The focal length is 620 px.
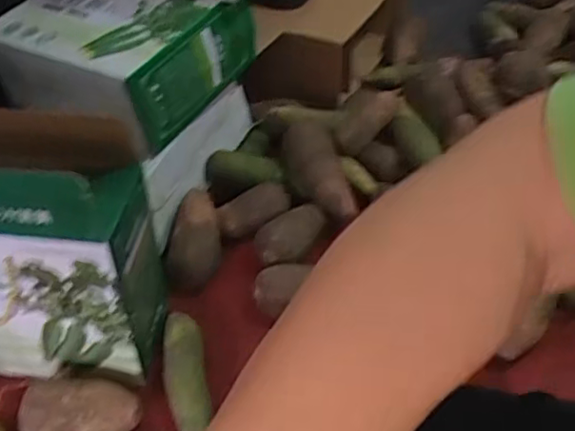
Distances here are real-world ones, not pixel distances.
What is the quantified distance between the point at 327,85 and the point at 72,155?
2.236 ft

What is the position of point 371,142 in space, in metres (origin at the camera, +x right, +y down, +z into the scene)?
(0.141, -0.124, 1.053)

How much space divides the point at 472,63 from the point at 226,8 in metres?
0.559

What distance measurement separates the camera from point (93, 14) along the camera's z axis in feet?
3.151

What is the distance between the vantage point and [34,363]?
2.671 ft

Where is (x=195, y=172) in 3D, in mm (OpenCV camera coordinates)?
(-148, -69, 997)

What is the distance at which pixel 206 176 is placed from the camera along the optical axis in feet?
3.340

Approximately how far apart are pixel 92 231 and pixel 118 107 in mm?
305

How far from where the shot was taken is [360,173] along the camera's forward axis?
1.017m

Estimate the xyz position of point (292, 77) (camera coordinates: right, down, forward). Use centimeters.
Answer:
(1.1, -27.7, 123.9)

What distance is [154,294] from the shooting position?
853mm

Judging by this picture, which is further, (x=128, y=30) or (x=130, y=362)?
(x=128, y=30)

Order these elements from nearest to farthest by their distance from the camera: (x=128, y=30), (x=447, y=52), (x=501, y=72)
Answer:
(x=128, y=30) < (x=501, y=72) < (x=447, y=52)

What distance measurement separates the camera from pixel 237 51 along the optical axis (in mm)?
1040

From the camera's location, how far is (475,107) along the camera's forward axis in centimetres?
102.2

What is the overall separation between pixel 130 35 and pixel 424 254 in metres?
0.747

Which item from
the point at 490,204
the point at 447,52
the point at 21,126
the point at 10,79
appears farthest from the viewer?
the point at 447,52

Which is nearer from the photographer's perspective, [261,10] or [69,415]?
[69,415]

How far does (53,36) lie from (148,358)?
50.4 centimetres

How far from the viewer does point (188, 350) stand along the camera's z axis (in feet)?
2.615

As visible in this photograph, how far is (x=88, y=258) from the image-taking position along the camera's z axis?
64.8 cm

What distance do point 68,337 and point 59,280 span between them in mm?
104

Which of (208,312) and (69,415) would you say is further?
(208,312)
